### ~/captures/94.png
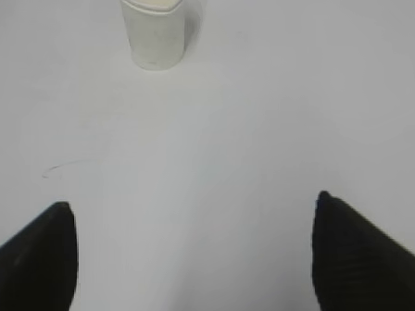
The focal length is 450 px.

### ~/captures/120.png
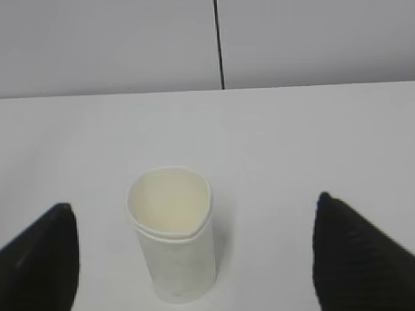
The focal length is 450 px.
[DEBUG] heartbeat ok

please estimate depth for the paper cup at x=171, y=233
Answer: Somewhere near 0.312 m.
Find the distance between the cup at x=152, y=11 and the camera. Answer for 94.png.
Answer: That's 0.374 m.
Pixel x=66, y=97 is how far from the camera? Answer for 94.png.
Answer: It's roughly 0.427 m from the lens.
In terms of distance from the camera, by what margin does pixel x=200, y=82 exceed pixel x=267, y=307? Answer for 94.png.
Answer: Pixel x=200, y=82 sits 0.111 m further back.
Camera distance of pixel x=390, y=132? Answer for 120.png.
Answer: The camera is 0.521 m from pixel x=390, y=132.
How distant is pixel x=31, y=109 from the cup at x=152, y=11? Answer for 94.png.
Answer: Around 0.148 m.
